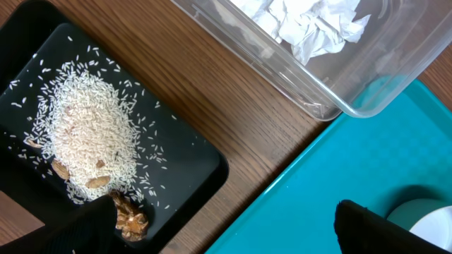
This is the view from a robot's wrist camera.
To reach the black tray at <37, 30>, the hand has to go left.
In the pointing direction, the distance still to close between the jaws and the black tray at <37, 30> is 201 mm.
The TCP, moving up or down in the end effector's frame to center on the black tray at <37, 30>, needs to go 58 mm up.
